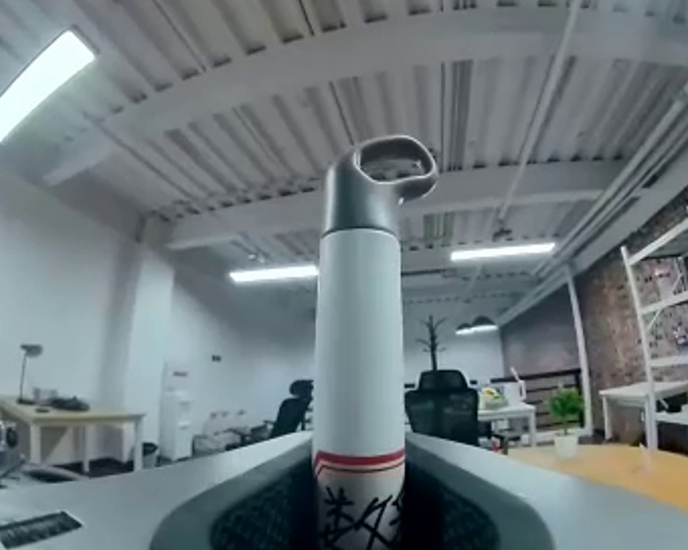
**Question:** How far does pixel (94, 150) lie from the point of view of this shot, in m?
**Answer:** I'd estimate 2.971 m.

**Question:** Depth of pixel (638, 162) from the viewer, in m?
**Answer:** Roughly 2.749 m from the viewpoint.

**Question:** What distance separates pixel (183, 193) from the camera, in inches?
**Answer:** Its depth is about 182.4 in.

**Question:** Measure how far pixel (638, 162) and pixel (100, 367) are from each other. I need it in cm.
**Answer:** I get 841.8 cm.

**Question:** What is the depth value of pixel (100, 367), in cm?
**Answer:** Depth: 435.3 cm.

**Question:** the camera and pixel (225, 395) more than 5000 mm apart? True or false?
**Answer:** True

